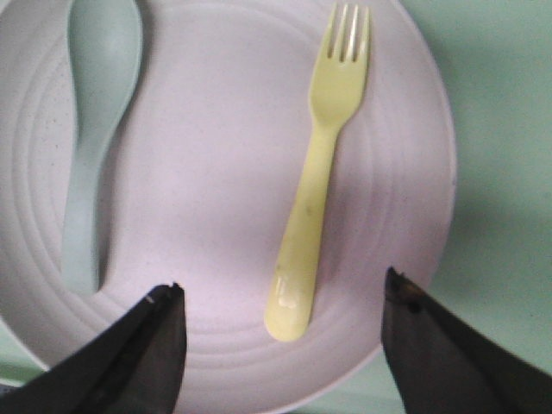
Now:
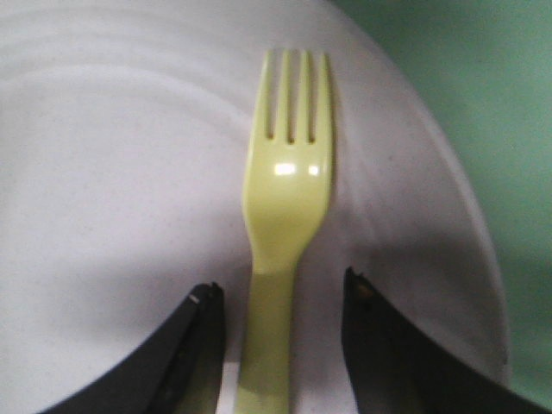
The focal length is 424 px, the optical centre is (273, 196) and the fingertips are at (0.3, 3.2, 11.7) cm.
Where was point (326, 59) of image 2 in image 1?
[369, 11]
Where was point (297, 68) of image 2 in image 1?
[351, 16]
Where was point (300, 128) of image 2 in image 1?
[348, 53]
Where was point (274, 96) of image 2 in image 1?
[335, 32]
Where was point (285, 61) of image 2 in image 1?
[345, 11]
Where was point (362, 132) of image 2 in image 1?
[385, 58]
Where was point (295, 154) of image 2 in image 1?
[343, 69]
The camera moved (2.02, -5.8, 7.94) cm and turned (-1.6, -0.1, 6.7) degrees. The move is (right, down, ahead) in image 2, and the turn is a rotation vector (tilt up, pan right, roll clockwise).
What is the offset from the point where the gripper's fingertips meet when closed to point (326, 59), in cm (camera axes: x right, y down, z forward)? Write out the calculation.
In image 1: (369, 11)
Lens distortion: small
With the camera's turn undone = (369, 11) rotated by (1.6, 0.1, -6.7) degrees = (348, -13)
Parallax in y = -13 - 59 = -72 px
Pixels from centre = -13 - 196 = -209 px
Depth = (focal length × move down - pixels from centre × move ahead) / parallax = (424 × (-5.8) - (-209) × 7.94) / (-72) = (-2459.2 - (-1659.46)) / (-72) = -799.74 / (-72) = 11.1 cm
Right of the camera = (x - centre x) × depth / focal length = (326 - 273) × 11.1 / 424 = 1.4 cm
Down from the camera = (y - centre y) × depth / focal length = (59 - 196) × 11.1 / 424 = -3.6 cm
From the fingertips = (right, down, depth) - fingertips = (1.4, -3.6, 11.1) - (0.3, 3.2, 11.7) = (1.1, -6.8, -0.6) cm
Between the fingers? no
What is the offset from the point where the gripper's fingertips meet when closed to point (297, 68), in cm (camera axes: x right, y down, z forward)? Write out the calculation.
In image 1: (351, 16)
Lens distortion: small
With the camera's turn undone = (351, 16) rotated by (1.6, 0.1, -6.7) degrees = (330, -6)
Parallax in y = -6 - 68 = -74 px
Pixels from centre = -6 - 196 = -202 px
Depth = (focal length × move down - pixels from centre × move ahead) / parallax = (424 × (-5.8) - (-202) × 7.94) / (-74) = (-2459.2 - (-1603.88)) / (-74) = -855.32 / (-74) = 11.6 cm
Right of the camera = (x - centre x) × depth / focal length = (297 - 273) × 11.6 / 424 = 0.7 cm
Down from the camera = (y - centre y) × depth / focal length = (68 - 196) × 11.6 / 424 = -3.5 cm
From the fingertips = (right, down, depth) - fingertips = (0.7, -3.5, 11.6) - (0.3, 3.2, 11.7) = (0.4, -6.7, -0.1) cm
Between the fingers? no
